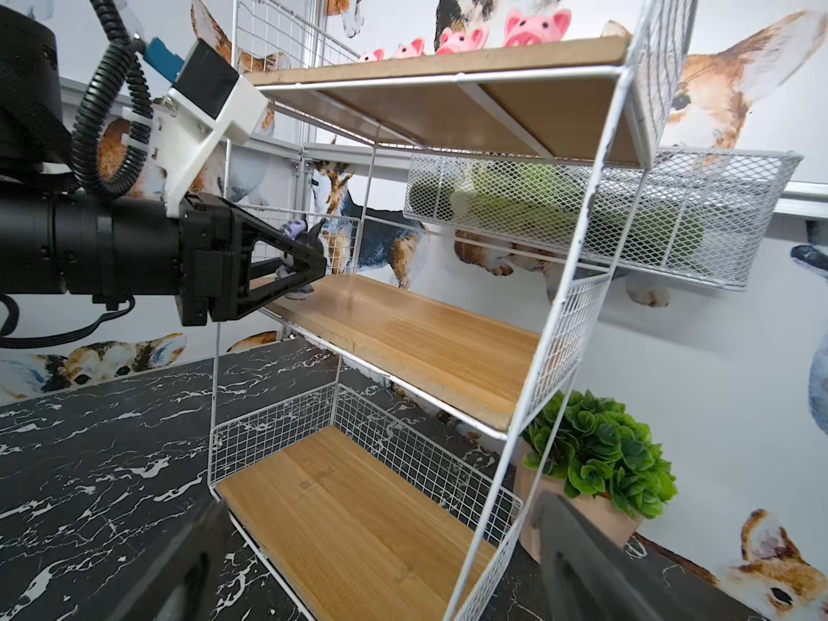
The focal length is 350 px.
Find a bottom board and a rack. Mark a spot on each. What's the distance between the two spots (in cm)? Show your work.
Bottom board: pixel (367, 548), depth ≈ 37.4 cm
Rack: pixel (357, 507), depth ≈ 42.0 cm
Offset across the image ≈ 2.2 cm
Depth offset = 42.0 − 37.4 = 4.6 cm
Straight-line distance = √(offset across the image² + depth offset²) = √(2.2² + 4.6²) = 5.1 cm
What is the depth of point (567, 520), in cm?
8.5
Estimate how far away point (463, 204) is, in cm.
47.0
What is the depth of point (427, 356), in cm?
24.0
